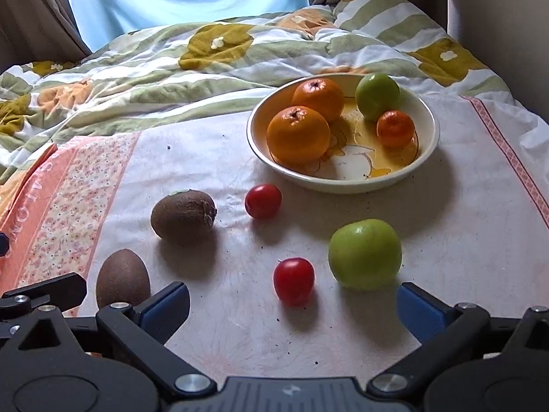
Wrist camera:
- If a wiper moved rightward across the whole photo, which would it pass later, the green apple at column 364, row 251 or the kiwi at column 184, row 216?
= the green apple
- If this image were split down the middle into two tiles, which tile would hold the green apple, left or right?
= right
- Where would you grab the kiwi, its left or right side, to pull it in toward the middle of the image?
= right
